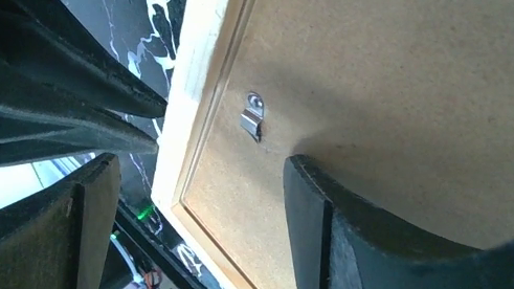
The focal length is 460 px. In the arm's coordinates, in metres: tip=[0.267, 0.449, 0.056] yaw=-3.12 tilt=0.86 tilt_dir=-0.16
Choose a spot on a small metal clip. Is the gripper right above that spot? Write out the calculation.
Small metal clip: pixel (252, 115)
Going straight down, the gripper lands at: (248, 130)
Error right in the image ~ 0.001 m
Error up in the image ~ 0.007 m
Image right, in the arm's axes = (cos(yaw), sin(yaw)) = (cos(-3.12), sin(-3.12)) = (-1.000, -0.022)
Image up, in the arm's axes = (-sin(yaw), cos(yaw)) = (0.022, -1.000)
Move = error right * image right + error up * image up = 0.001 * (-1.000, -0.022) + 0.007 * (0.022, -1.000) = (-0.001, -0.007) m
Goal = tip + move = (0.267, 0.449) + (-0.001, -0.007) = (0.266, 0.442) m
Distance to move = sqrt((-0.001)**2 + (-0.007)**2) = 0.007 m
Lined up (within 0.02 m)? 0.007 < 0.02, so yes
